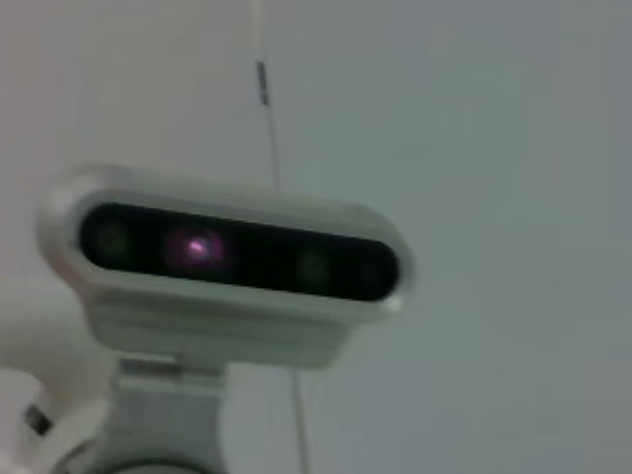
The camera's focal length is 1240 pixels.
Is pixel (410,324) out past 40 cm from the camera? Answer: yes
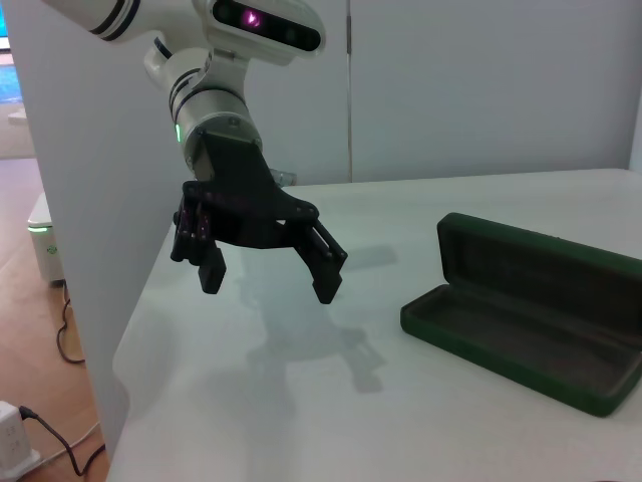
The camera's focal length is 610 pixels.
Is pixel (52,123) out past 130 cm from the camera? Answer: no
